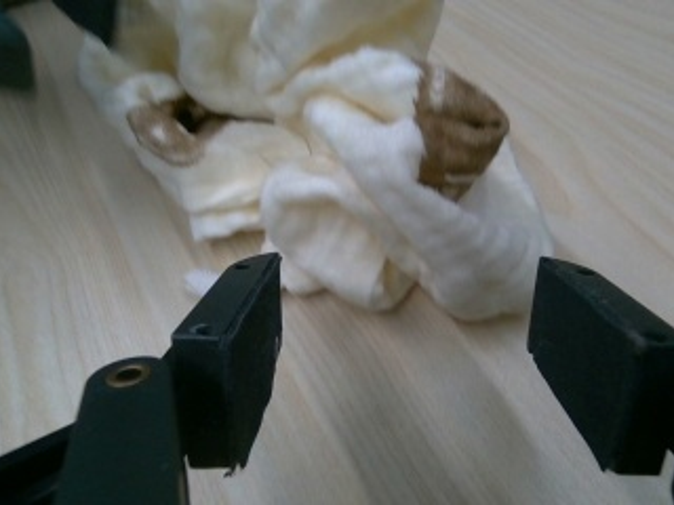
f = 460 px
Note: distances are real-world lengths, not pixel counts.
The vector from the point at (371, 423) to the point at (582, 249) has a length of 8.5 centimetres.
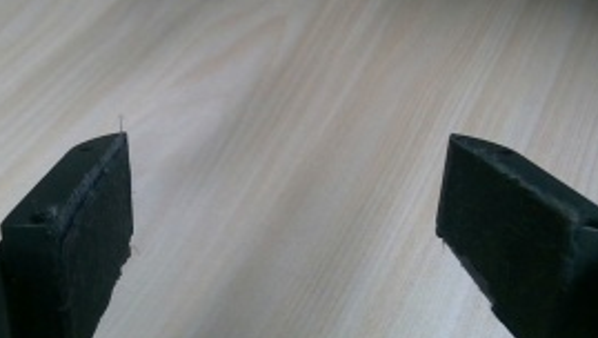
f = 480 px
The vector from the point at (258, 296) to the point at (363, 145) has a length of 8.0 centimetres.
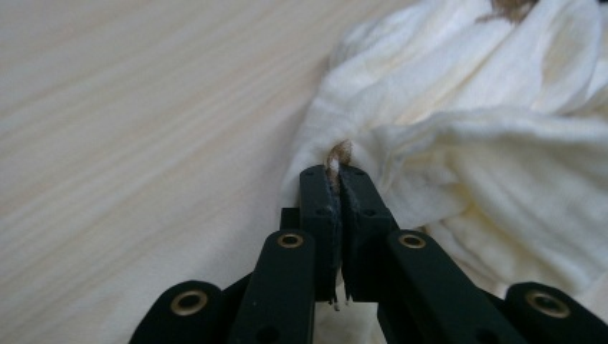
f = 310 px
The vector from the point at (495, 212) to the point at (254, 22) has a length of 16.5 centimetres.
